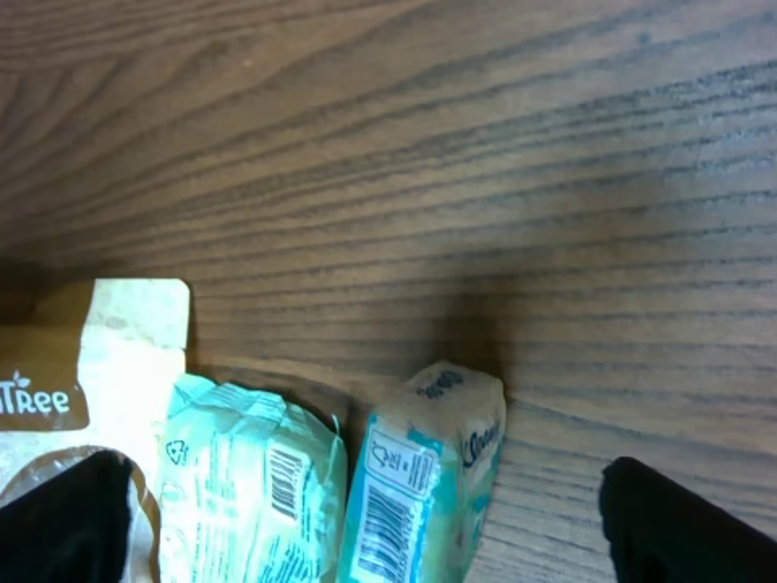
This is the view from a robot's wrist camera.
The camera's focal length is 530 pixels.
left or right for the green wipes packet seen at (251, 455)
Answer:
Left.
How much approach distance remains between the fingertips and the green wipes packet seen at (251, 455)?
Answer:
7.0 cm.
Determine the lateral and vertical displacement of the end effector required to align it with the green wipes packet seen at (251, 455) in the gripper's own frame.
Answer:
Left 4.5 cm / down 5.8 cm.
